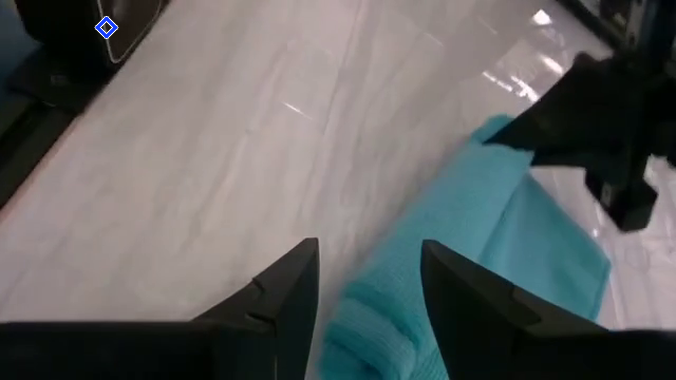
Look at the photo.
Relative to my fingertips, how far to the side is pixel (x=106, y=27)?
96 mm left.
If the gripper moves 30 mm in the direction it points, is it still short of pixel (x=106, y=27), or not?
Yes.
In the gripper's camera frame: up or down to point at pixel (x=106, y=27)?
Up.
